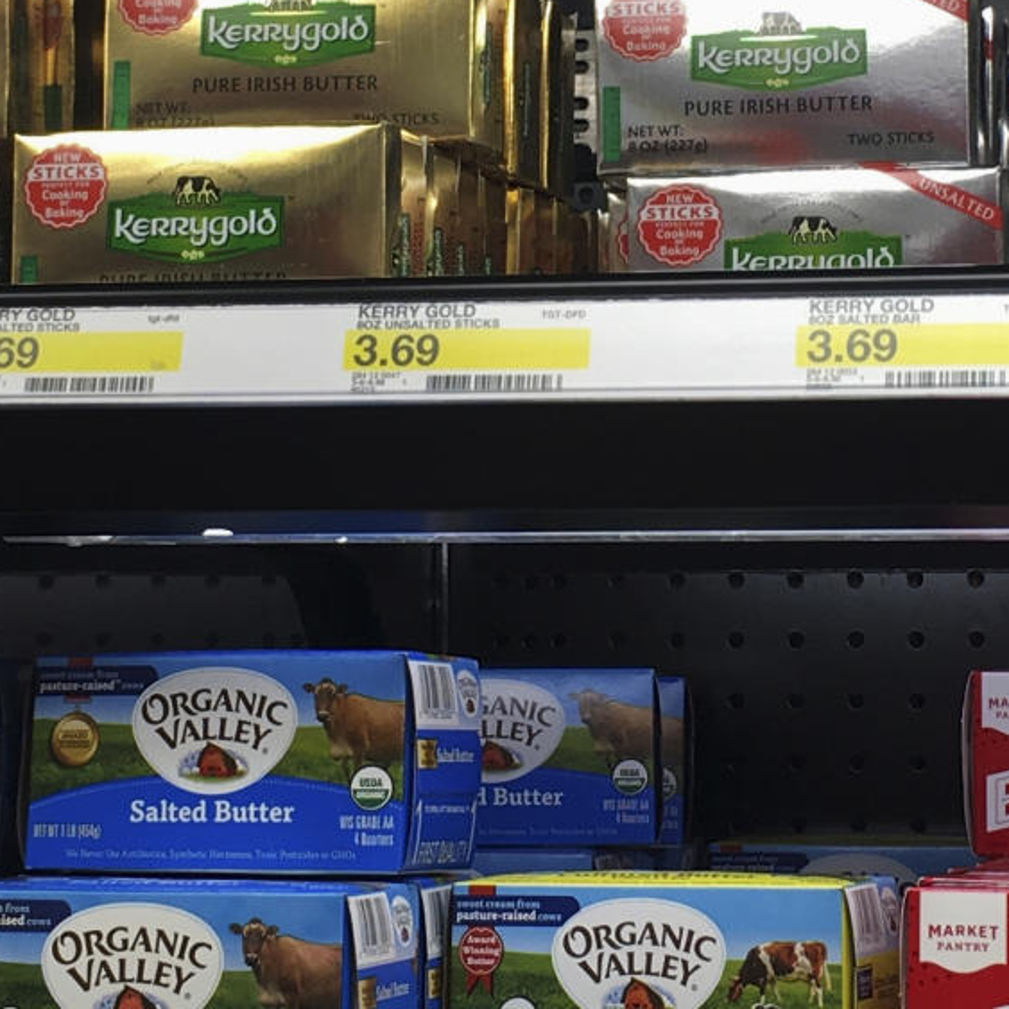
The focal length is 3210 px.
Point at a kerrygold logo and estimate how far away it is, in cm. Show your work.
Pixel: (196, 223)
Endpoints: (108, 226), (284, 219)
Size in pixels = sqrt((284 - 108)^2 + (226 - 219)^2) = 176 px
Physical size: about 5.4 cm
Depth = focal length * physical size / size in pixels = 3210 * 5.4 / 176 = 98.5 cm
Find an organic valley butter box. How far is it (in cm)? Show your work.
Pixel: (253, 764)
Endpoints: (27, 767), (475, 757)
Size in pixels = sqrt((475 - 27)^2 + (767 - 757)^2) = 448 px
Physical size: about 13.8 cm
Depth = focal length * physical size / size in pixels = 3210 * 13.8 / 448 = 98.9 cm
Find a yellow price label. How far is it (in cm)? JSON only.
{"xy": [925, 344], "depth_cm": 87.7}
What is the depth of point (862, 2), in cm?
100.1
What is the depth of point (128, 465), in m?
0.969
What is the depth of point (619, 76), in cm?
101.0
